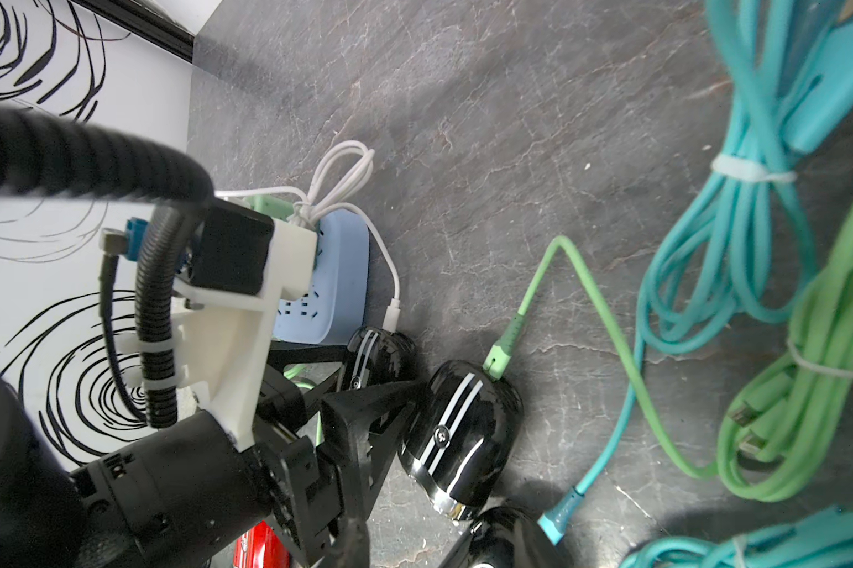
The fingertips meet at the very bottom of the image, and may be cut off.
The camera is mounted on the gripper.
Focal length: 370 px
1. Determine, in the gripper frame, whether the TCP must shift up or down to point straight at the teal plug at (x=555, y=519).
Down
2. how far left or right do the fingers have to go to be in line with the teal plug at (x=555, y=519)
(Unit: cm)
Right 5 cm
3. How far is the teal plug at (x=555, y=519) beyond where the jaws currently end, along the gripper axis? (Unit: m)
About 0.05 m
